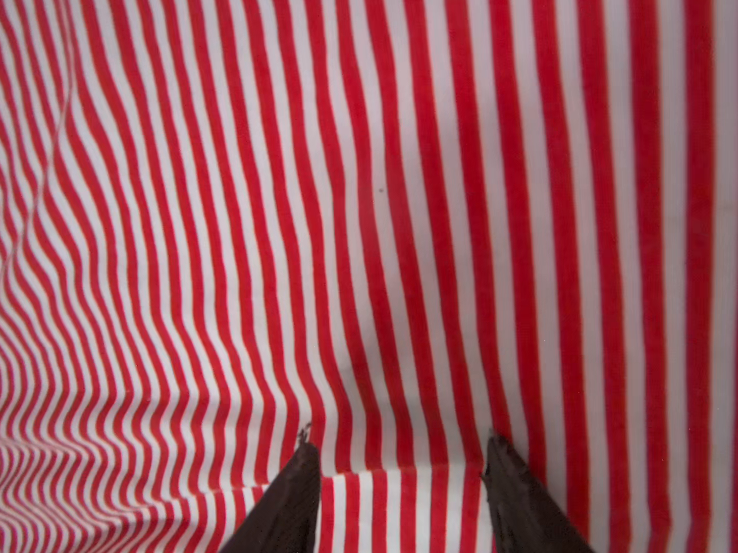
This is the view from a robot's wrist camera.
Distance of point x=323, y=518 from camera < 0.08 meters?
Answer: nope
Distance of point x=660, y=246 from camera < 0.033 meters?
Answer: nope
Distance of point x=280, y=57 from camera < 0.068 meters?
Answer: nope
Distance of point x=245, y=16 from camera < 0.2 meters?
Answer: yep
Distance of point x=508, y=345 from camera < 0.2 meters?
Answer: yep
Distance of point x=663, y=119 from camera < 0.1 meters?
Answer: yep
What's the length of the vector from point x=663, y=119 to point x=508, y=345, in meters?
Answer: 0.059 meters
